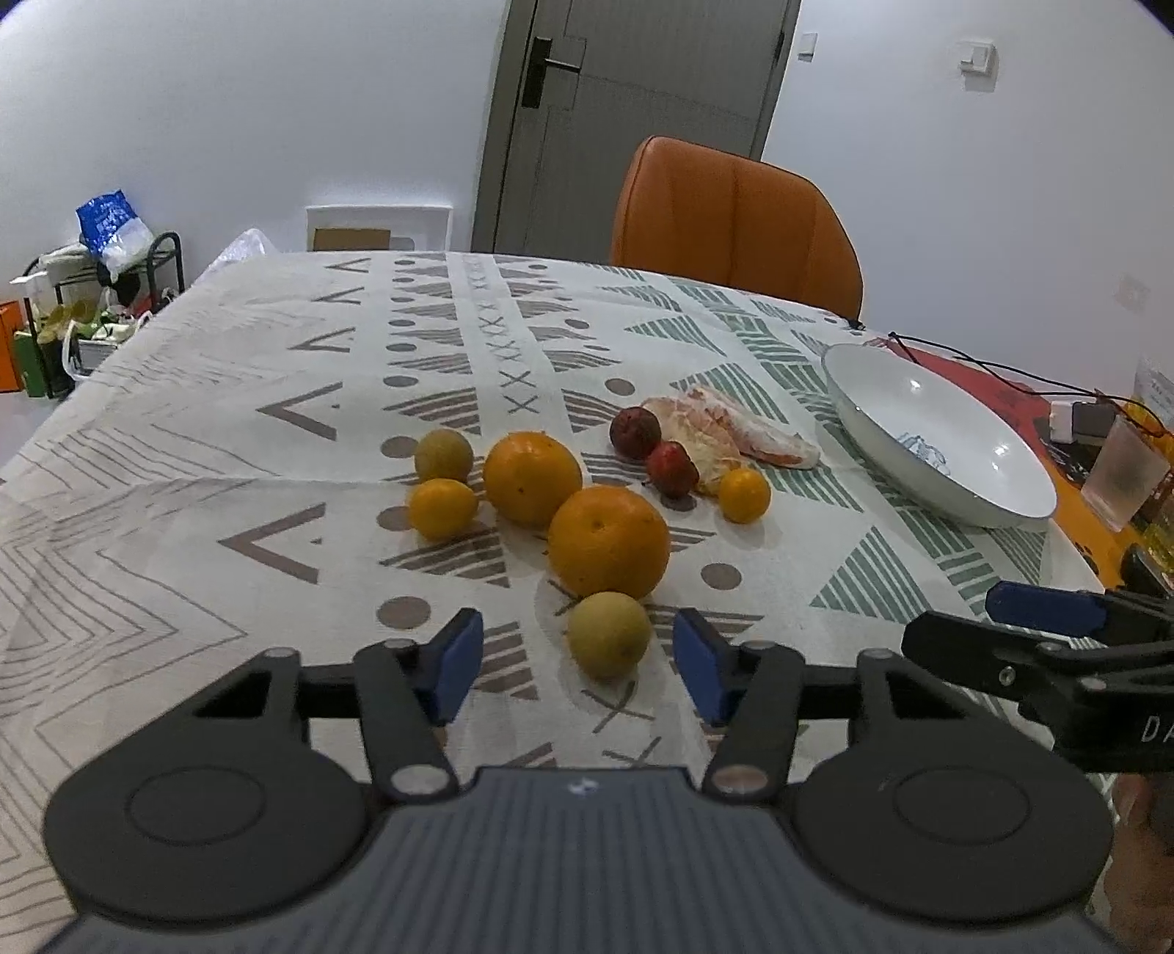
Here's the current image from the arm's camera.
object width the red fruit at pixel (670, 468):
0.021 meters
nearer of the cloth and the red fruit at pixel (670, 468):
the cloth
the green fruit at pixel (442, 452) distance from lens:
0.220 meters
